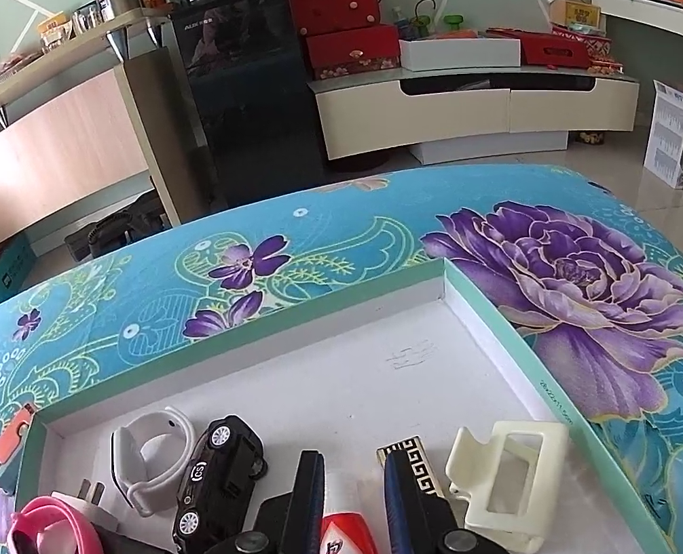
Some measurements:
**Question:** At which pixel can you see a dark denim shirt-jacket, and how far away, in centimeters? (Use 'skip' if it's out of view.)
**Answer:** skip

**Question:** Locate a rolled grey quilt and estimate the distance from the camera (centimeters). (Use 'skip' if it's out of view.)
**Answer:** skip

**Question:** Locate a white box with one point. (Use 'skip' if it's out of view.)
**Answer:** (495,324)

